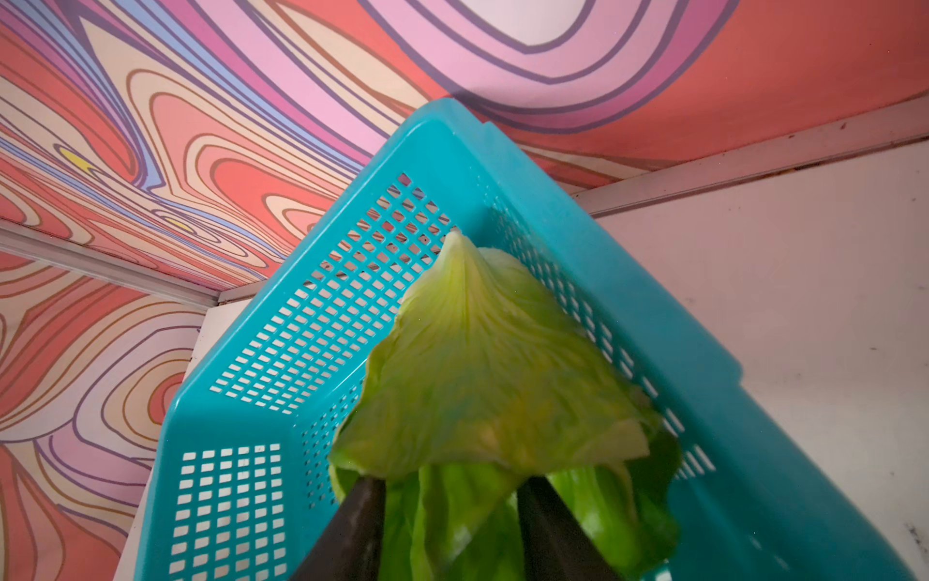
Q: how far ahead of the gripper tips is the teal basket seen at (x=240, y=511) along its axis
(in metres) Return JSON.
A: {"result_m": 0.103}
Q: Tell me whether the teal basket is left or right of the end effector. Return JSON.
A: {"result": "left"}
